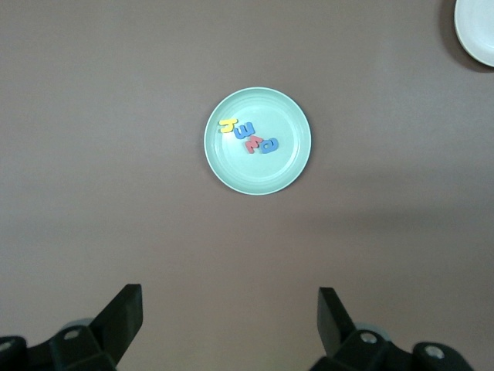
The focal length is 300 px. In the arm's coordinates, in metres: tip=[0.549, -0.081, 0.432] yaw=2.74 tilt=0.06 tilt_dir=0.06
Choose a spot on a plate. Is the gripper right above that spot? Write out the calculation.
Plate: pixel (258, 151)
Going straight down, the gripper lands at: (255, 196)
Gap right in the picture ≈ 0.006 m
Gap up in the picture ≈ 0.086 m
Picture right, in the arm's axes = (cos(yaw), sin(yaw)) = (cos(2.74), sin(2.74)) = (-0.920, 0.391)
Picture up, in the arm's axes = (-sin(yaw), cos(yaw)) = (-0.391, -0.920)
Move = gap right · picture right + gap up · picture up = 0.006 · (-0.920, 0.391) + 0.086 · (-0.391, -0.920) = (-0.039, -0.077) m
New position = tip + move = (0.549, -0.081) + (-0.039, -0.077) = (0.510, -0.158) m
Length of the move = √((-0.039)² + (-0.077)²) = 0.086 m
Lined up (within 0.02 m)? 0.086 ≥ 0.02, so no
